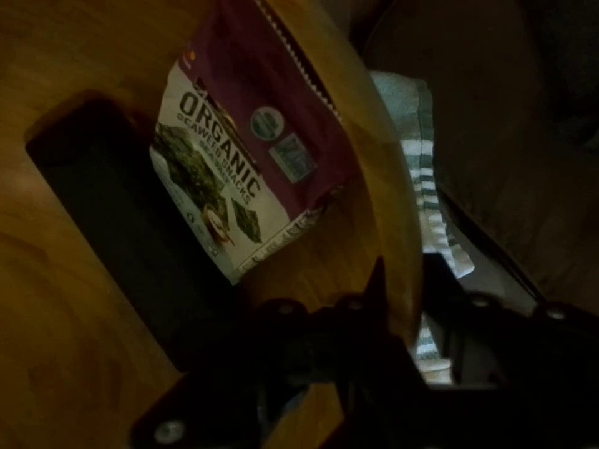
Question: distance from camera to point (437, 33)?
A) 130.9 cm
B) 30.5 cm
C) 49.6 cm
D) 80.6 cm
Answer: C) 49.6 cm

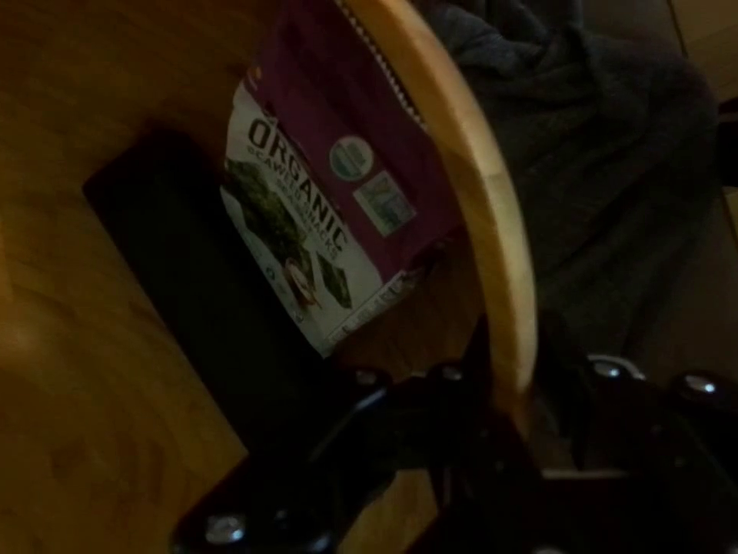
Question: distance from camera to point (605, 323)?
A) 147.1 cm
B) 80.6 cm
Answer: B) 80.6 cm

